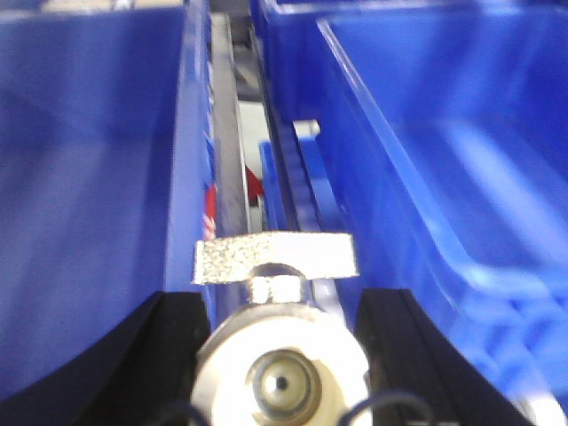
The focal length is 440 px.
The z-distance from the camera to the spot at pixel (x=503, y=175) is 0.567 m.
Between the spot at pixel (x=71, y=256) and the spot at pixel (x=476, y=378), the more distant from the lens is the spot at pixel (x=71, y=256).
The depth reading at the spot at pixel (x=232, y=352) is 0.098 m.
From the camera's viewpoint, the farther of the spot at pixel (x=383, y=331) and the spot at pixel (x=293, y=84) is the spot at pixel (x=293, y=84).
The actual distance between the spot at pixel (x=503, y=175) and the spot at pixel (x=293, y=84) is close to 0.301 m.
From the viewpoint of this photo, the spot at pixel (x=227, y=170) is 0.524 m away.
